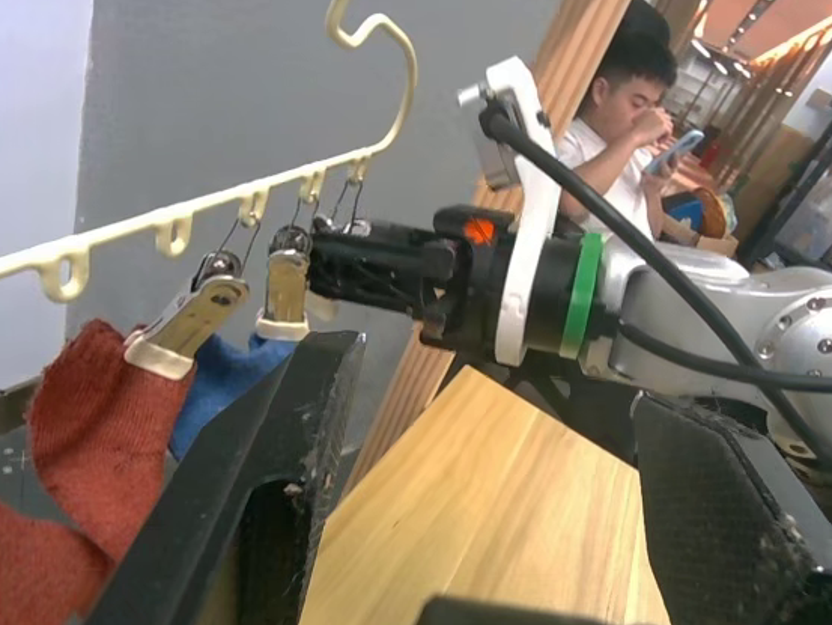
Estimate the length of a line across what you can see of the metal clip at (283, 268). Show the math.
Actual span: about 4.2 cm
Opposite edges: (281, 339), (285, 226)
Apparent span = sqrt((285 - 281)^2 + (339 - 226)^2) = 113 px
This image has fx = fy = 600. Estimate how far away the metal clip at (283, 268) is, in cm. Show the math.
Depth = focal length * actual span / apparent span = 600 * 4.2 / 113 = 22.3 cm
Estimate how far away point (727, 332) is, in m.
0.202
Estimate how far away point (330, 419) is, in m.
0.073
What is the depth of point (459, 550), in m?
0.486
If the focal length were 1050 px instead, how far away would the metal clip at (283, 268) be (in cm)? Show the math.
Depth = focal length * actual span / apparent span = 1050 * 4.2 / 113 = 39.0 cm
